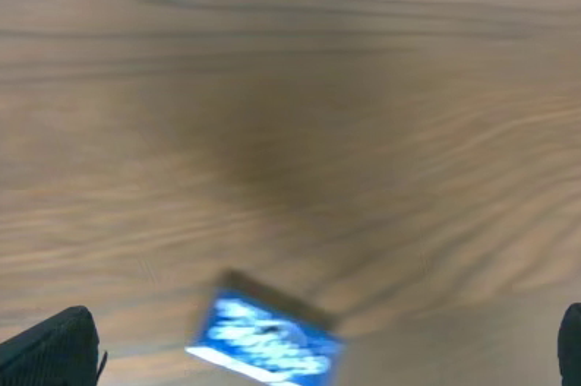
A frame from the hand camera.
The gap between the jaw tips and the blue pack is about 184 millimeters.
